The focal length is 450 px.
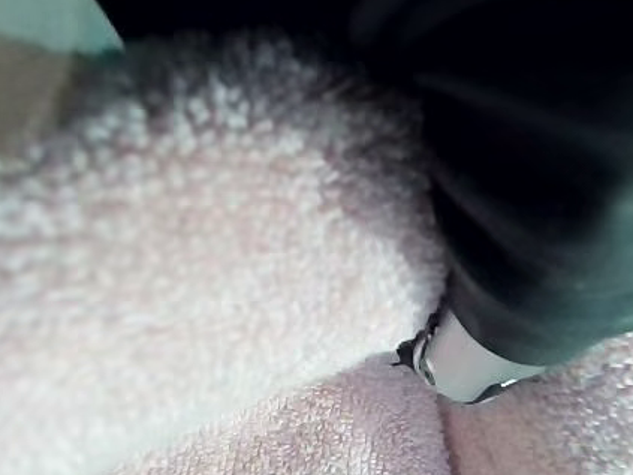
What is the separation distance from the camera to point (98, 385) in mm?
73

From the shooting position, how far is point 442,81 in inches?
2.43

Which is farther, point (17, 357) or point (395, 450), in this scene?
point (395, 450)

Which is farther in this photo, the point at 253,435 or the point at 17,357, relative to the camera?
the point at 253,435

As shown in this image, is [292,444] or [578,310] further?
[292,444]

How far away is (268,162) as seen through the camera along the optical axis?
0.072 metres

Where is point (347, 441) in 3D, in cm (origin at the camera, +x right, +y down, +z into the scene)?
(0.7, 4.8, 10.0)

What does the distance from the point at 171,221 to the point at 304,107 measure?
0.086ft

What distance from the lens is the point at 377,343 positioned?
0.081 m

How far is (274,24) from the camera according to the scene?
0.072m

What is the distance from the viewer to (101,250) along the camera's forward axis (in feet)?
0.226

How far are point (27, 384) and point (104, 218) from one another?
1.07 inches

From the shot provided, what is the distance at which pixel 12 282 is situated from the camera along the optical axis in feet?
0.220

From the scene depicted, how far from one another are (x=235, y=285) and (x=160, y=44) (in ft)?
0.122

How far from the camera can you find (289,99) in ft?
0.236

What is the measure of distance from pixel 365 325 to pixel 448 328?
0.015 metres

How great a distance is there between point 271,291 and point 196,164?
0.073 feet

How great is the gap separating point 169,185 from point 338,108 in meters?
0.028

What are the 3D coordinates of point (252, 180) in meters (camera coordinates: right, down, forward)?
(-0.010, -0.008, 0.072)

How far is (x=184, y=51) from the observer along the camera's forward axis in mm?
73

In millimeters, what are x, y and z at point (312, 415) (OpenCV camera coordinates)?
(-1, 42, 102)
